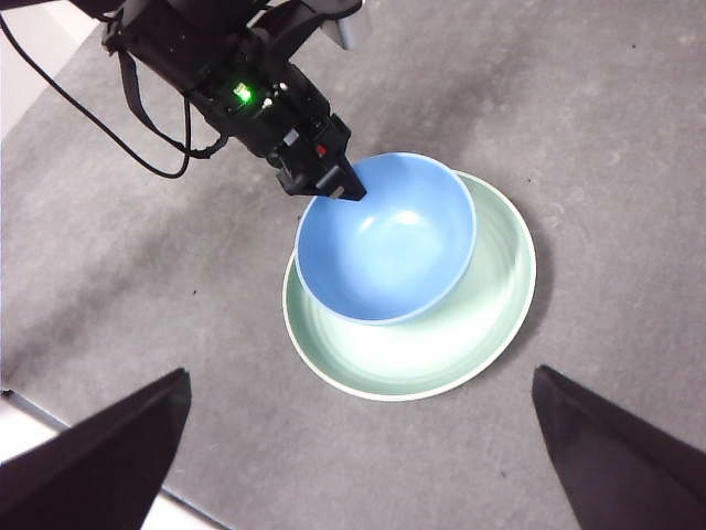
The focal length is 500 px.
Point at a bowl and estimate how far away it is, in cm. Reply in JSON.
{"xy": [386, 236], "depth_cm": 41.4}
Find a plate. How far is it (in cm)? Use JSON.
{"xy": [496, 304], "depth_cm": 37.3}
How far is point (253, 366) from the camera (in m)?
0.414
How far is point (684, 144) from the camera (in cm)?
38.5
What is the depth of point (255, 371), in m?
0.411
